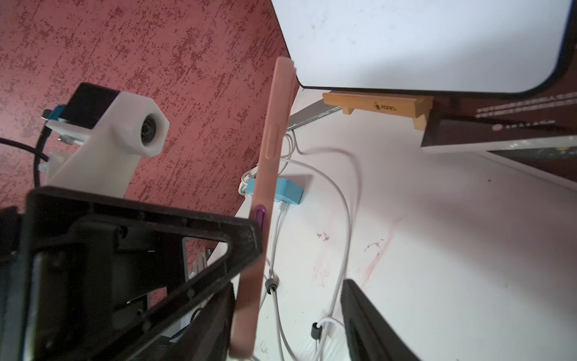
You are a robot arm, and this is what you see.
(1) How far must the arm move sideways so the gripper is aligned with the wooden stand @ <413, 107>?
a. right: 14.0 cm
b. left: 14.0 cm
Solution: a
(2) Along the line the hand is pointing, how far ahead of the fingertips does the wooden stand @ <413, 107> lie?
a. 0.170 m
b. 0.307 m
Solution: a
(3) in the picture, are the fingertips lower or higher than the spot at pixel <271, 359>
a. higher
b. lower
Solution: a
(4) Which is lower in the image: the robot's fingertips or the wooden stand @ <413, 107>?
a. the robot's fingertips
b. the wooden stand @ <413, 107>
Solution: a
